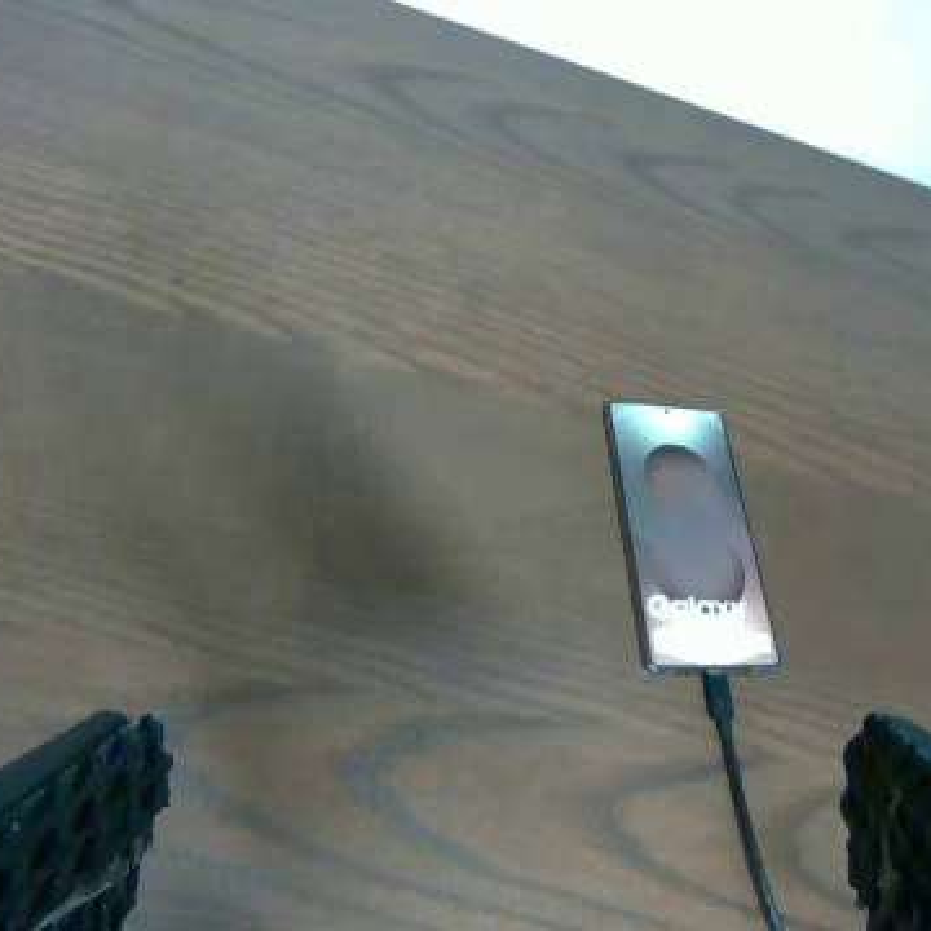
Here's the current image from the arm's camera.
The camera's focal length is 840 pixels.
For alignment with the phone, is a left correction of the hand required? -> No
What forward distance along the approach axis separates the fingertips from the phone (cm)? -> 34.0
